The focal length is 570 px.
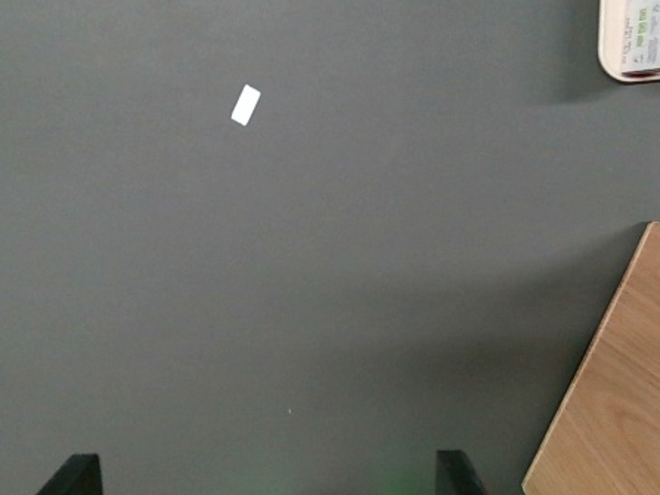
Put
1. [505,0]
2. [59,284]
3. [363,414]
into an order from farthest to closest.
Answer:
1. [363,414]
2. [59,284]
3. [505,0]

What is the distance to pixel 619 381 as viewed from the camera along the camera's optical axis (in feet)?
1.93

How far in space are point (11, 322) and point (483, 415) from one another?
57.1 cm

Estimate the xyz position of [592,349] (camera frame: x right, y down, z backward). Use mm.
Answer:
(295, 115, -650)

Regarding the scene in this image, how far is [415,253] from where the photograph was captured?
0.64 metres

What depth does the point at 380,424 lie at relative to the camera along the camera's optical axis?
2.257ft

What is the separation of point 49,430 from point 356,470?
385mm

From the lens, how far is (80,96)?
23.38 inches

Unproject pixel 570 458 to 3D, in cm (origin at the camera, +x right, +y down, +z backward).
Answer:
(26.1, 23.0, -62.0)

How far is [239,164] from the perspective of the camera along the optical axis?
613mm

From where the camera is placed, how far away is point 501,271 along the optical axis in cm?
64.5

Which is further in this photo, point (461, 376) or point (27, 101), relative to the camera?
point (461, 376)

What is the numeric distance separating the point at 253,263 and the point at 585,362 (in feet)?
1.29

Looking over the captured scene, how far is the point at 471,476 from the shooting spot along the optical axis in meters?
0.13

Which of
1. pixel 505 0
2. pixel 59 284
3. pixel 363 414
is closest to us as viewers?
pixel 505 0

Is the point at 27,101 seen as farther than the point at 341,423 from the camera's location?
No

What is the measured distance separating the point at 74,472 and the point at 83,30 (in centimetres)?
55.9

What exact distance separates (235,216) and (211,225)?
2.8 centimetres

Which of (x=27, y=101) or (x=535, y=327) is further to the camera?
(x=535, y=327)

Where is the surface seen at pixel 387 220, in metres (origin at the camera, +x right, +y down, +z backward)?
(0.062, -0.028, -0.630)

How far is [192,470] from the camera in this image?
700 mm

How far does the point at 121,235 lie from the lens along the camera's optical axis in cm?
62.9

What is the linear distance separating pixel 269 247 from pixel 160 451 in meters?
0.30
